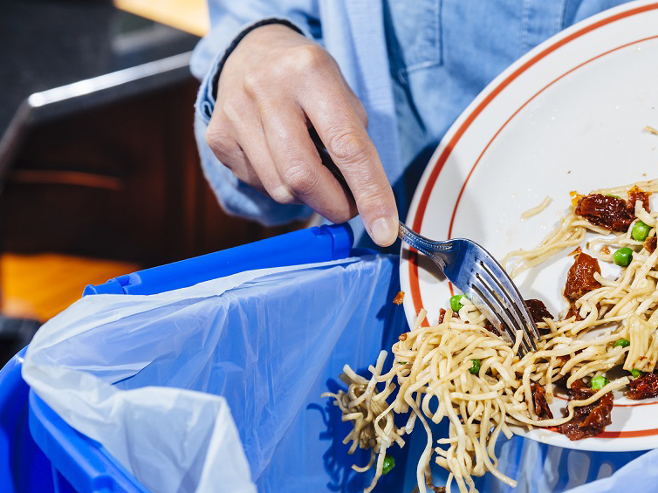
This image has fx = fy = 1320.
**Question:** Looking at this photo, what's the depth of the shirt cuff @ (221, 58)? In cm, please. Format: JSON
**Answer:** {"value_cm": 73.1}

**Question:** At what distance from the camera does the metal fork @ (466, 272) appear? In cm, please. Format: JSON
**Answer:** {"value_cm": 67.6}

**Question:** Between the spot at pixel (105, 326) and the spot at pixel (600, 66), what's closest to the camera? Format: JSON
**Answer:** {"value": "spot at pixel (105, 326)"}

**Question:** Could you work out the distance between the shirt cuff @ (221, 58) and the metal fork @ (466, 272)? In cm, please. Format: JSON
**Answer:** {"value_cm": 19.0}

**Question:** What's the camera's distance to the spot at pixel (122, 328)? In cm, please. Format: JSON
**Answer:** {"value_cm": 60.2}

**Question:** Distance from camera to the spot at pixel (274, 279): does it exceed 91 cm? Format: JSON
**Answer:** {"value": false}

**Question:** How far is the spot at pixel (274, 279) located from the spot at pixel (122, 328)? In cm, please. Format: JSON
**Answer:** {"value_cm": 9.3}

